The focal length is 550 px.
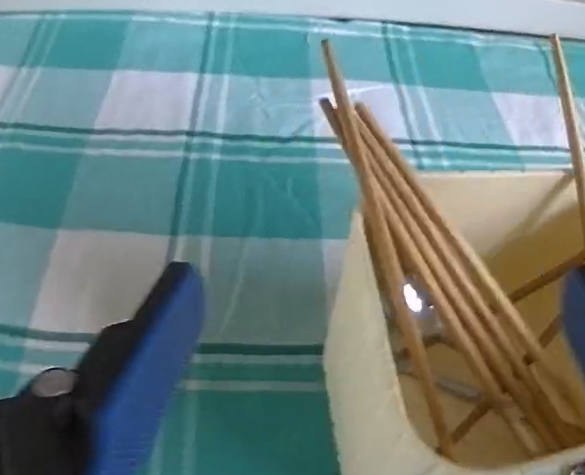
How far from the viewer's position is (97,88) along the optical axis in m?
0.437

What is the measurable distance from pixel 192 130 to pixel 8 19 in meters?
0.269

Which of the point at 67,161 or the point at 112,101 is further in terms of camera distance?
the point at 112,101

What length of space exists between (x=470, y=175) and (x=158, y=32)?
14.56 inches

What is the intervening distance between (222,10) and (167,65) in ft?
0.303

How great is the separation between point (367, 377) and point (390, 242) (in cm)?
5.2

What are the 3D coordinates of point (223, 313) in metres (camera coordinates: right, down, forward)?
(-0.041, 0.045, 0.319)

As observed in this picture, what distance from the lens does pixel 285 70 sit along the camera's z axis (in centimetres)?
47.0

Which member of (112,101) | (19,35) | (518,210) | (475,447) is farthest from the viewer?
(19,35)

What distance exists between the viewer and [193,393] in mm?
287

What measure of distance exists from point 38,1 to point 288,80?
0.279m

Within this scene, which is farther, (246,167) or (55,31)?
(55,31)

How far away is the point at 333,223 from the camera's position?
14.44 inches

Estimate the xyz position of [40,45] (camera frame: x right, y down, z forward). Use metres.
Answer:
(-0.248, -0.168, 0.463)

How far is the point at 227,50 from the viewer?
0.479 metres

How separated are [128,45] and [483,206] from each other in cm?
37.1

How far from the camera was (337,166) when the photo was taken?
400mm

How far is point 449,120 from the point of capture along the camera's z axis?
44.5 cm

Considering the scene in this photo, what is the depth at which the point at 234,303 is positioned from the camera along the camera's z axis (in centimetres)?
32.5

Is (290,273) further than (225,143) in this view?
No

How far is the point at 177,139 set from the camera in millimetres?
407

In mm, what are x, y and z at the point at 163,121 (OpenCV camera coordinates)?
(-103, -87, 416)

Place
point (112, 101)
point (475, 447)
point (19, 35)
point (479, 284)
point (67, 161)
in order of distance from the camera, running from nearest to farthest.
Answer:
point (479, 284) → point (475, 447) → point (67, 161) → point (112, 101) → point (19, 35)
